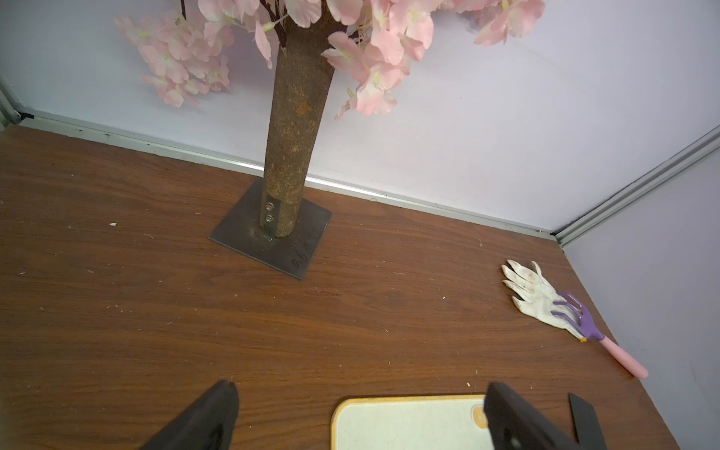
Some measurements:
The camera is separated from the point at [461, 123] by 43cm.
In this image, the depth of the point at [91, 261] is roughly 29cm.
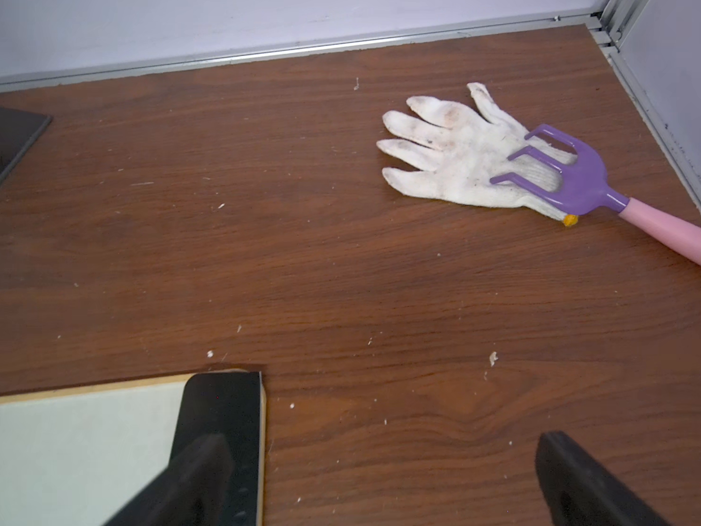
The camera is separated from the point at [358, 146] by 35cm.
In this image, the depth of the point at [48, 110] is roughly 42cm.
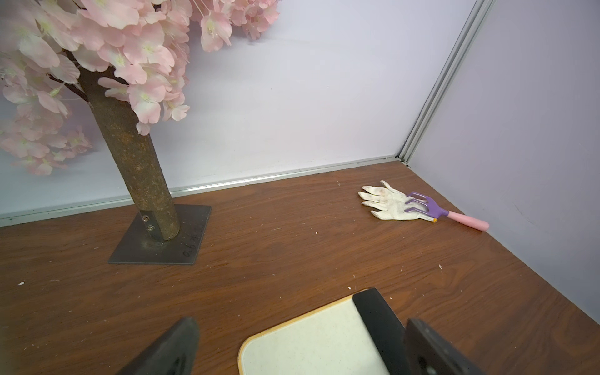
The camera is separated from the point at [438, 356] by 7cm.
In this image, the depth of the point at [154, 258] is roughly 37cm.
